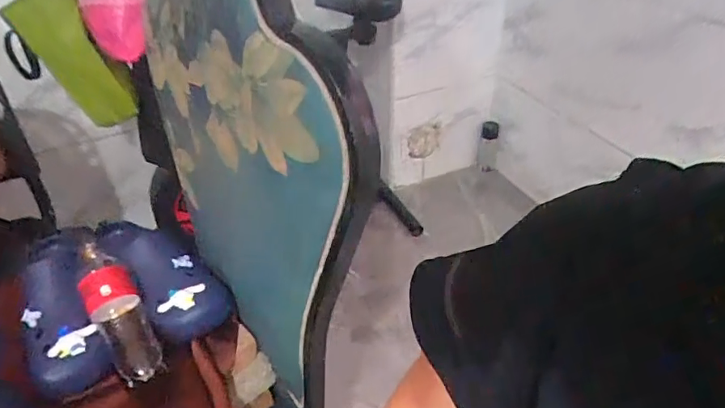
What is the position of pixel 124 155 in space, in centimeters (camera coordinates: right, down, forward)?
(-74.9, -15.4, 161.9)

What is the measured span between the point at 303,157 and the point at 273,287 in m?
0.315

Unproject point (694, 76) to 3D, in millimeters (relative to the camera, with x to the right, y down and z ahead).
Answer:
(960, -368, 1489)

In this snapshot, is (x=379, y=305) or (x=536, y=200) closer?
(x=379, y=305)

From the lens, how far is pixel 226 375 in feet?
2.343

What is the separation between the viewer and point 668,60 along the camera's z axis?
147.9cm

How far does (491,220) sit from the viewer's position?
1940 mm

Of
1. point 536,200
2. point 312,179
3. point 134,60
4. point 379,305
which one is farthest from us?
point 536,200

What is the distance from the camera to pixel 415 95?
1744 mm

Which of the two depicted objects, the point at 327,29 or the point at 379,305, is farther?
the point at 379,305

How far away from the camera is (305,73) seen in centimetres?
43.6

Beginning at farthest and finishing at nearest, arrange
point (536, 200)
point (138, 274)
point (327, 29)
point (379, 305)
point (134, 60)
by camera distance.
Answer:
point (536, 200), point (379, 305), point (327, 29), point (134, 60), point (138, 274)

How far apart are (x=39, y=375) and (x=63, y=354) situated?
0.042 meters

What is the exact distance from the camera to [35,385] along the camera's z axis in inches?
24.76

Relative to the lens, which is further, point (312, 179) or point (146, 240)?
point (146, 240)

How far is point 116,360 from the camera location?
2.092ft

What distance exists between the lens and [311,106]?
1.540ft

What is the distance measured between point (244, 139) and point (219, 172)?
0.119 metres

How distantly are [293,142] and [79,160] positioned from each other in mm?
1454

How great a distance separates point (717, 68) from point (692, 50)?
90mm

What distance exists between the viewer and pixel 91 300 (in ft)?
2.181

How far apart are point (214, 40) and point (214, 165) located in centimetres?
16.8

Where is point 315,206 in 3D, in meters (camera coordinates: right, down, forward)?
(-0.058, 0.002, 0.626)
